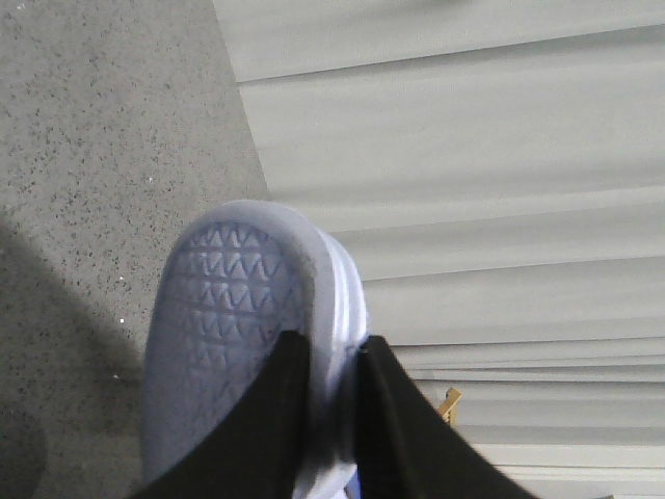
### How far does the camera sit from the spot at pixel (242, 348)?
About 0.130 m.

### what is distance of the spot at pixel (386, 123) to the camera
About 0.600 m.

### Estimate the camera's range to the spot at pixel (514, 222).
About 0.724 m.

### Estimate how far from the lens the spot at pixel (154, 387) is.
About 0.142 m.

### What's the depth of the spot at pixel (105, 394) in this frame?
About 0.306 m.

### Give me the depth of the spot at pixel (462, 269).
About 0.780 m.

